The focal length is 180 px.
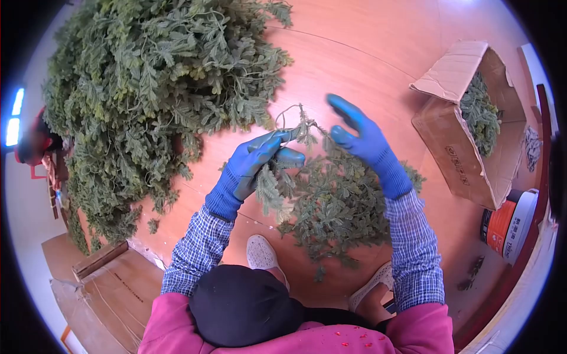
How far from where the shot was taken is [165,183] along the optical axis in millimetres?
570

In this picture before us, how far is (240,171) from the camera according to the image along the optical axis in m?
0.28

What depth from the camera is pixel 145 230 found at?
0.66 metres

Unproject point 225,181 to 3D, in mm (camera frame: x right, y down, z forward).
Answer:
(-95, 7, 281)

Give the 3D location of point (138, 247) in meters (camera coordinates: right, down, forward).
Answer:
(-0.814, 0.390, 0.706)

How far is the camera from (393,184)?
9.94 inches

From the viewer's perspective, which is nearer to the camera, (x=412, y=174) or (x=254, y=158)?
(x=254, y=158)

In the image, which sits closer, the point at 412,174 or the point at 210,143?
the point at 412,174

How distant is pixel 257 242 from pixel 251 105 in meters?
0.38

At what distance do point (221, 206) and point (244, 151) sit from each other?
100 mm

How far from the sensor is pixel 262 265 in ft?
1.66

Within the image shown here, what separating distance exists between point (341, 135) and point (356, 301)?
1.760 ft

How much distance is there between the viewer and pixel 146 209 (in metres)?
0.64

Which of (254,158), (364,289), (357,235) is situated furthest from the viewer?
(364,289)

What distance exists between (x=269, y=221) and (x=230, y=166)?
287mm

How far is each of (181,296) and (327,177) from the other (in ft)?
1.37

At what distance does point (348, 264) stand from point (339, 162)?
0.33m

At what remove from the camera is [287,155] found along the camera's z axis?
0.30m

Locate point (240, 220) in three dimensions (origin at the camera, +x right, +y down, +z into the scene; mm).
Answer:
(-139, 134, 548)

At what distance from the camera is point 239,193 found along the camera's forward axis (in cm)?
29.4

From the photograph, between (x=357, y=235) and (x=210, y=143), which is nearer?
(x=357, y=235)

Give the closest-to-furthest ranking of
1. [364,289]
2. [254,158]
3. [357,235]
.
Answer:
[254,158] < [357,235] < [364,289]

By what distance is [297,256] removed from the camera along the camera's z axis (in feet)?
1.71
